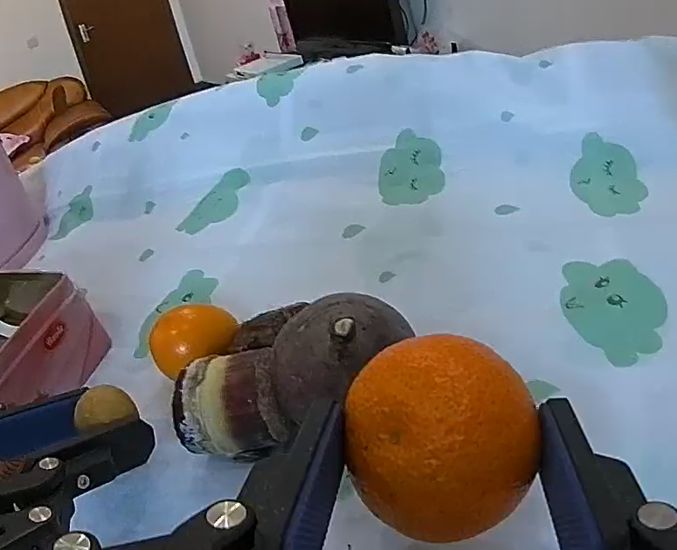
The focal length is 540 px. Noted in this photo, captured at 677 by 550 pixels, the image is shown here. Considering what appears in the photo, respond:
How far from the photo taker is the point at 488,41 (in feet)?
4.94

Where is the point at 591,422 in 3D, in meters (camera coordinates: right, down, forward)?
(0.082, 0.049, 0.158)

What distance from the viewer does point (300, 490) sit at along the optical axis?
8.5cm

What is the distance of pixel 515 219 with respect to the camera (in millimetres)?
271

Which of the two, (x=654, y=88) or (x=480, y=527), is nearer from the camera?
(x=480, y=527)

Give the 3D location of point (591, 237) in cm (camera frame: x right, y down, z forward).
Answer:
(12.2, -1.9, 23.9)

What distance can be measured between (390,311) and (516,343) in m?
0.06

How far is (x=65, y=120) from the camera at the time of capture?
127.07 inches

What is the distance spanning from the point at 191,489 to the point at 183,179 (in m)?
0.29

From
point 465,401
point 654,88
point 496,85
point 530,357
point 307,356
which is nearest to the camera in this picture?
point 465,401

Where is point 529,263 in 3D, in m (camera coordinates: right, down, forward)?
(0.088, -0.005, 0.237)

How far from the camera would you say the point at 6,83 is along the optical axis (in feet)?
11.25

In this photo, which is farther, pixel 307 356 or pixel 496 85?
pixel 496 85

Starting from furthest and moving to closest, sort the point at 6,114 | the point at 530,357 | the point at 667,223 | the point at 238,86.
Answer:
the point at 6,114 > the point at 238,86 > the point at 667,223 > the point at 530,357

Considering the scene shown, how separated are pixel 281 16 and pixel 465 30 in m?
1.11

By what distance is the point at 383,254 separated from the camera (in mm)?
277

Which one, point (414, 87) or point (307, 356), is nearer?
point (307, 356)

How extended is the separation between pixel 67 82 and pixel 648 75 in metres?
4.02

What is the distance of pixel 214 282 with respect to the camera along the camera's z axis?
0.30m

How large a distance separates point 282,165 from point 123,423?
0.24 metres

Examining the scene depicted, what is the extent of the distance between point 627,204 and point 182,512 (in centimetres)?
25.7

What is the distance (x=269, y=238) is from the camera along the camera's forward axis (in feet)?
1.06

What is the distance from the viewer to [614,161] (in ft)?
0.92
